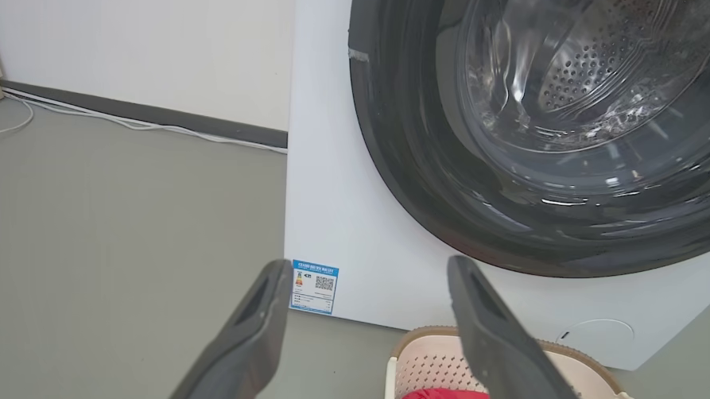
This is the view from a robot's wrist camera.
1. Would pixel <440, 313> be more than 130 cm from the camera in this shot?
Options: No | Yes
No
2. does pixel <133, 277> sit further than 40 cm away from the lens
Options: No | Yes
Yes
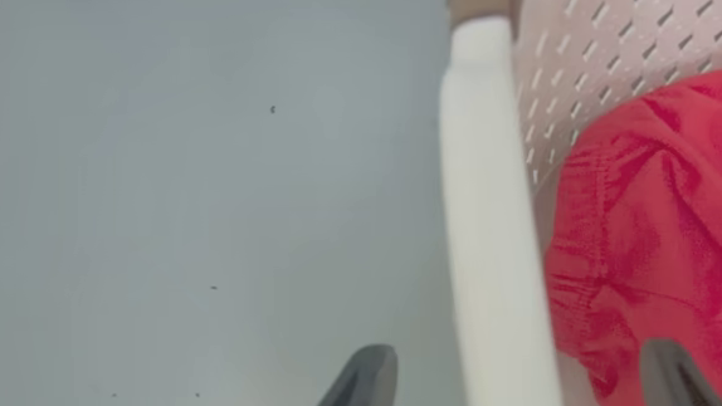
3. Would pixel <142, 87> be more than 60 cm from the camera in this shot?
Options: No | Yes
No
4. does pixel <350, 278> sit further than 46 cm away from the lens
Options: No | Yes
No
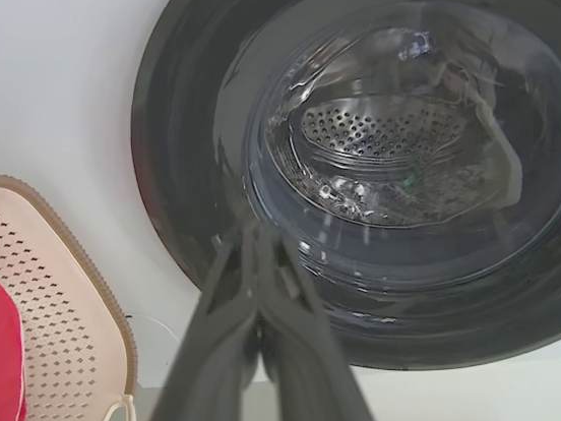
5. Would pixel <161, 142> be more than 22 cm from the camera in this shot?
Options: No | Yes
Yes
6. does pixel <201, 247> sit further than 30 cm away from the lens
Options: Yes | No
Yes
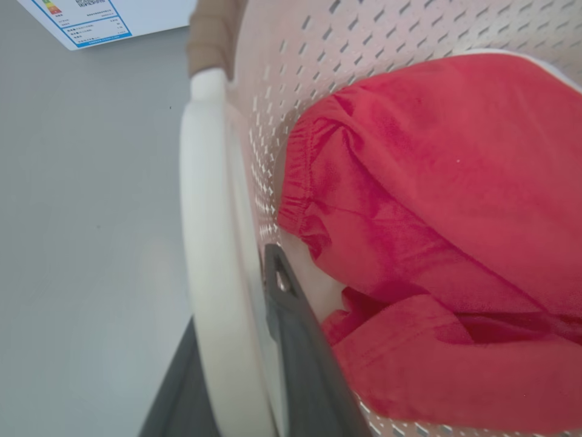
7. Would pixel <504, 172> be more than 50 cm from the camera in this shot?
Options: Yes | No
No
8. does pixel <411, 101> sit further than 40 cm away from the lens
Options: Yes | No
No
